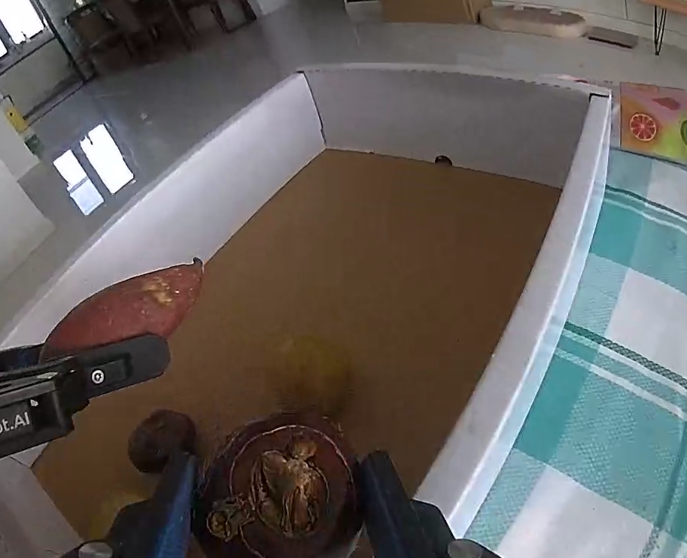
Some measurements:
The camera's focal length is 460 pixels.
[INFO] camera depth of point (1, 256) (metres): 1.510
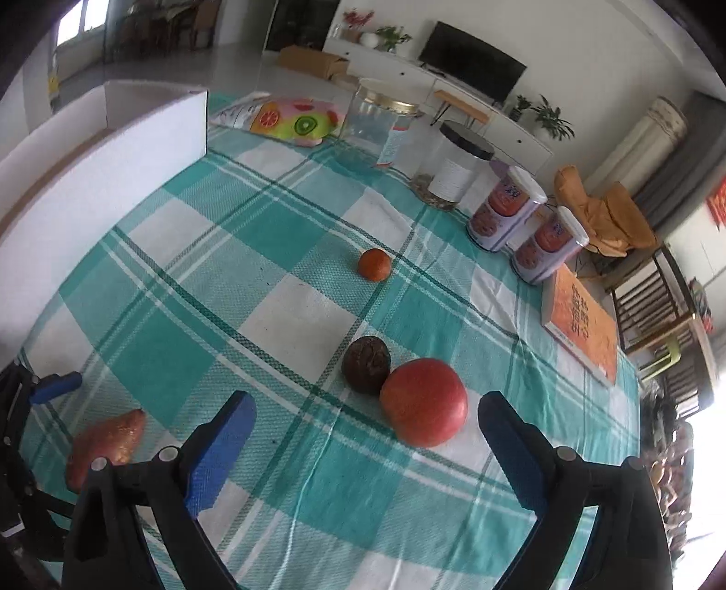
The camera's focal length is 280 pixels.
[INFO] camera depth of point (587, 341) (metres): 0.336
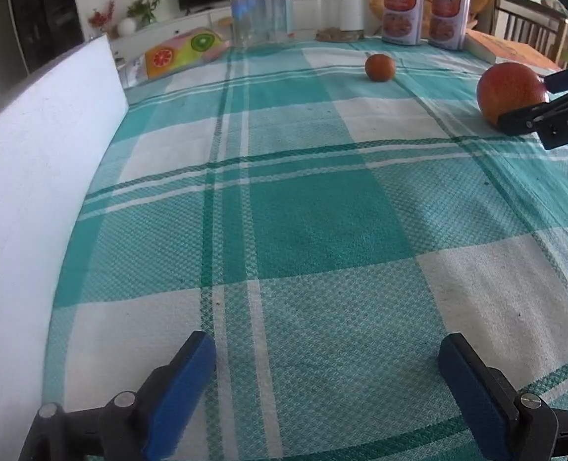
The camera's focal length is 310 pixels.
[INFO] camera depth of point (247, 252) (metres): 0.147
